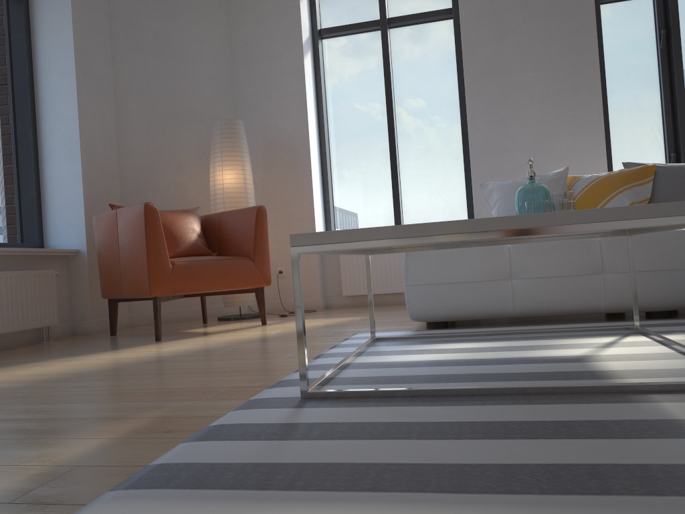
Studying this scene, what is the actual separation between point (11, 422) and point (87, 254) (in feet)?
9.07

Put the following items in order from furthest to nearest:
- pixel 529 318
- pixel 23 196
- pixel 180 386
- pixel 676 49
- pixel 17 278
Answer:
1. pixel 676 49
2. pixel 23 196
3. pixel 17 278
4. pixel 529 318
5. pixel 180 386

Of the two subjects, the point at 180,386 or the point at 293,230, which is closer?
the point at 180,386

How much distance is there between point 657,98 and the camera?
15.8 feet

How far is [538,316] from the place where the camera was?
288 centimetres

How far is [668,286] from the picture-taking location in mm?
2693

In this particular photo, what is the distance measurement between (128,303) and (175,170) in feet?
3.71

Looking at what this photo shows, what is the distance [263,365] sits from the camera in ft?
7.37

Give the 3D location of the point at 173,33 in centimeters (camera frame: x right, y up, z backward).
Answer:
(-139, 183, -487)

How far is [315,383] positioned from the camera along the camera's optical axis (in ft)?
5.41

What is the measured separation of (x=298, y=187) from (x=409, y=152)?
1.05 meters

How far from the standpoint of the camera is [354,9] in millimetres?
5368

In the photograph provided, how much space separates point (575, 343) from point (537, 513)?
4.96 feet

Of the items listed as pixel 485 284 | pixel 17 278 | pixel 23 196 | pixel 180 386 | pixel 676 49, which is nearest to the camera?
pixel 180 386

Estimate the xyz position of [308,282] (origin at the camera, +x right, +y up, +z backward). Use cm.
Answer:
(-28, -21, -498)

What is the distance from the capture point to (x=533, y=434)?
43.6 inches

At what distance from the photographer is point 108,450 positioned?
125 cm

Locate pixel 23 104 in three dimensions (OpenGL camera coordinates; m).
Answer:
(-2.25, 1.07, -4.18)

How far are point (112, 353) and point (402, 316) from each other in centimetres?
177

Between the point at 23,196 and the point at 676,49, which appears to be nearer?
the point at 23,196

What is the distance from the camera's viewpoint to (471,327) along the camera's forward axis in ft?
9.76

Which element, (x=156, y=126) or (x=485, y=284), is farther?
(x=156, y=126)

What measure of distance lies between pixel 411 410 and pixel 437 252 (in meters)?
1.66
